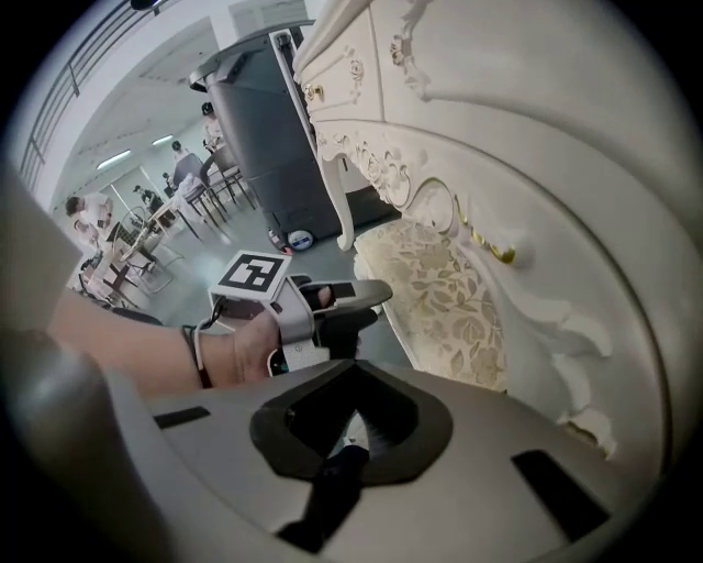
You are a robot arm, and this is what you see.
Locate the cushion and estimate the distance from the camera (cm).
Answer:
column 439, row 287, 23 centimetres
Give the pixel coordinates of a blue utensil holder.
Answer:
Not in this picture.
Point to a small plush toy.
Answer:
No small plush toy in view.
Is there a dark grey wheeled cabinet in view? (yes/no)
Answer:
Yes.
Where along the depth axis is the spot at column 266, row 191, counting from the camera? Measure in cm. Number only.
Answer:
64
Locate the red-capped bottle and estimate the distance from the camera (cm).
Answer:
Not in frame.
